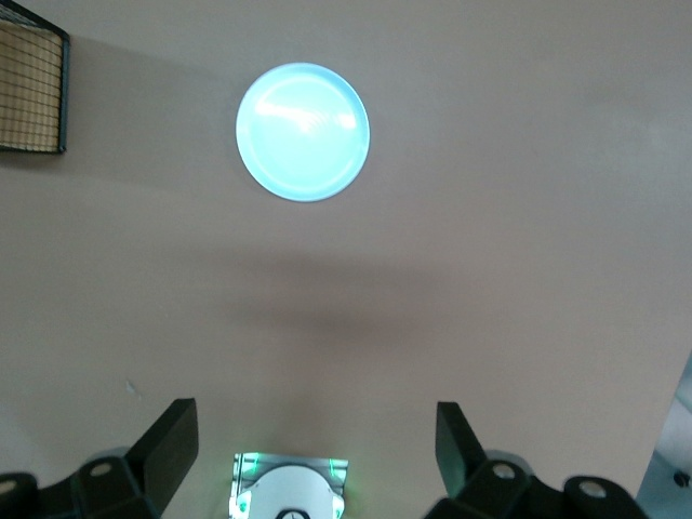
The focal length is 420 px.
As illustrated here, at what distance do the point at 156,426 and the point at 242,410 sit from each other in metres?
0.607

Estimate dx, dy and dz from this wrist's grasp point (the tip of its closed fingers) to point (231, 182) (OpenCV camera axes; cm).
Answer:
(-15.9, -17.4, 44.3)

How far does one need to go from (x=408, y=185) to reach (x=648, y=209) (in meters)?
0.397

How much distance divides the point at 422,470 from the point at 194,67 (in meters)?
0.751

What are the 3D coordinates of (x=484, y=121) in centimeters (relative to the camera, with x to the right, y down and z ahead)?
(20.1, -20.6, 61.6)

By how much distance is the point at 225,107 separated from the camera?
58.3 cm

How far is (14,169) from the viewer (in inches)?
22.71

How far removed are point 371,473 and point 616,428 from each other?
0.459 m

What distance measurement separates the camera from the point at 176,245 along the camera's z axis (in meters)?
0.620

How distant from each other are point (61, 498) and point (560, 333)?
0.747 meters

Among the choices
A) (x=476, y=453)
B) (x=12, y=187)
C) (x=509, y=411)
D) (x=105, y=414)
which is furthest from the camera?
(x=509, y=411)

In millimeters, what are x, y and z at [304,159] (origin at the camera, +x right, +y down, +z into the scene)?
(-64, -147, 605)

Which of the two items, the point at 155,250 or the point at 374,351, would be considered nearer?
the point at 155,250

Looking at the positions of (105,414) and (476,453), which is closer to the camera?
(476,453)

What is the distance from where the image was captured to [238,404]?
27.09 inches

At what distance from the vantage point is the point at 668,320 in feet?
2.360

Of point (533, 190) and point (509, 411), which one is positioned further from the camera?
point (509, 411)

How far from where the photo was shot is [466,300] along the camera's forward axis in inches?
26.72

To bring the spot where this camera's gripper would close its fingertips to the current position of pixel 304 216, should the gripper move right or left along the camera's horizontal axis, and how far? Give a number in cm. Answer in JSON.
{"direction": "left", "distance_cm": 5.6}

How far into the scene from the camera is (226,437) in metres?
0.701

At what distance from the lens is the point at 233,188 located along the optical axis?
1.998 feet

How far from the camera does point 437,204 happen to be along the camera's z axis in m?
0.639

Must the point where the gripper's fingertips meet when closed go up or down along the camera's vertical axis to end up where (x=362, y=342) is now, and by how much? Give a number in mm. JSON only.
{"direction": "down", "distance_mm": 72}

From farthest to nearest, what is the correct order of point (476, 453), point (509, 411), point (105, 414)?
1. point (509, 411)
2. point (105, 414)
3. point (476, 453)

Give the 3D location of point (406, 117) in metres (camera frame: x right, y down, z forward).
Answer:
(0.083, -0.209, 0.606)

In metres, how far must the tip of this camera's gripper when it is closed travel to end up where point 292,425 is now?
0.590

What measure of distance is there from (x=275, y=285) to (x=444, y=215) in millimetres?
283
